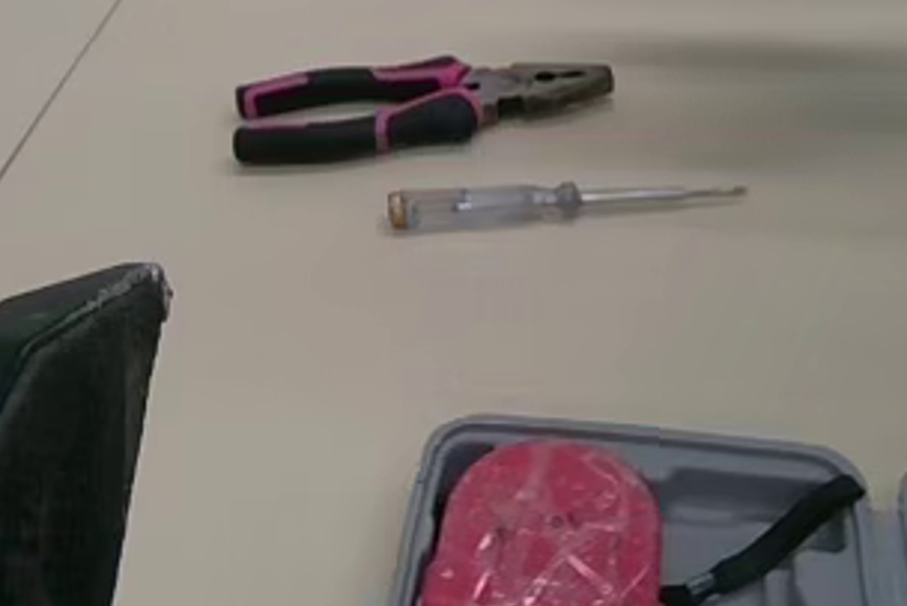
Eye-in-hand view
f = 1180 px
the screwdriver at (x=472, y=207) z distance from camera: 42.8 cm
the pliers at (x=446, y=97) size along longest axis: 14.9 cm
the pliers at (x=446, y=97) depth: 46.9 cm
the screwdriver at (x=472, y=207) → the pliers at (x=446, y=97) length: 6.0 cm
